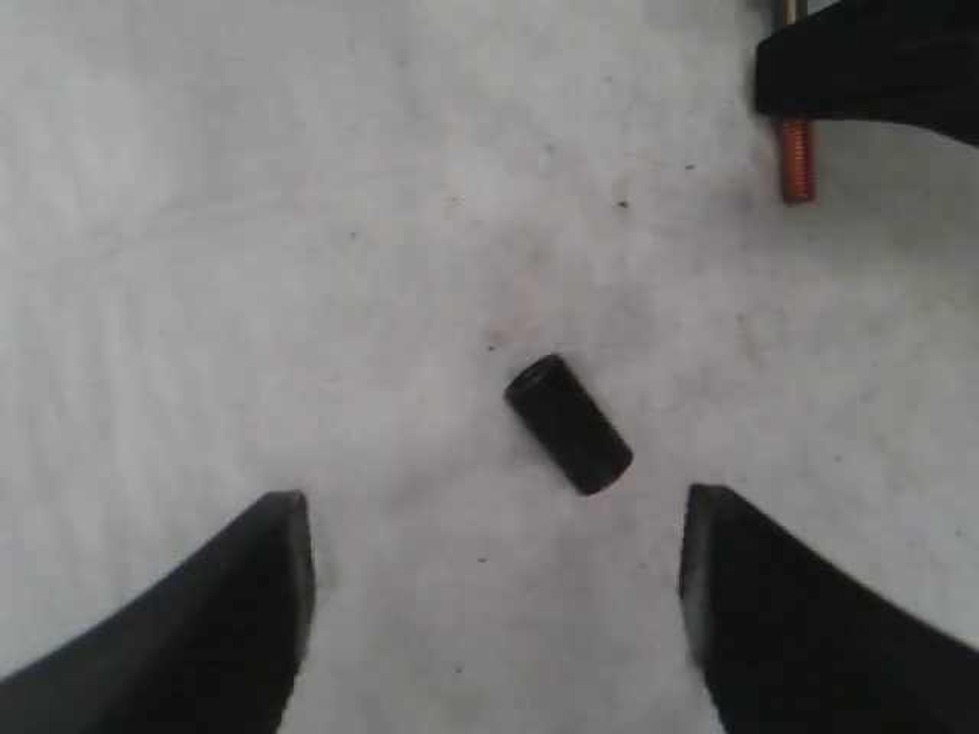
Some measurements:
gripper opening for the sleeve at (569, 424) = 1.8 centimetres
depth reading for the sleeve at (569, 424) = 18.8 centimetres
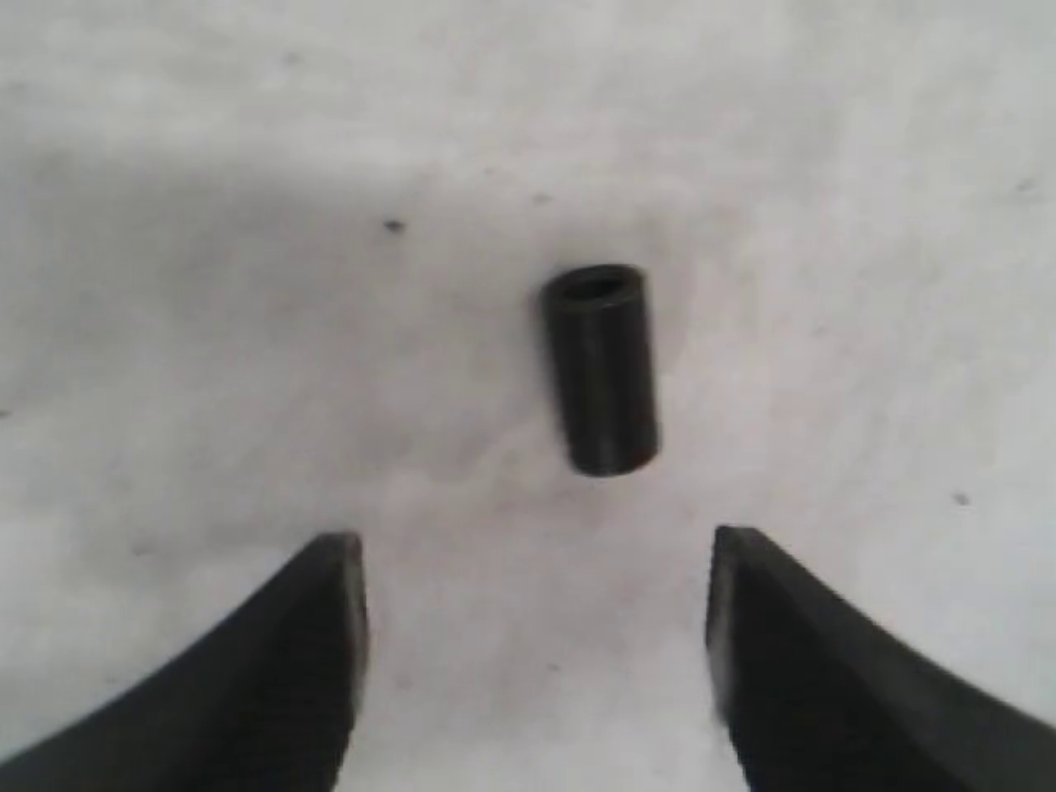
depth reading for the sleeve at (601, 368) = 13.5 centimetres
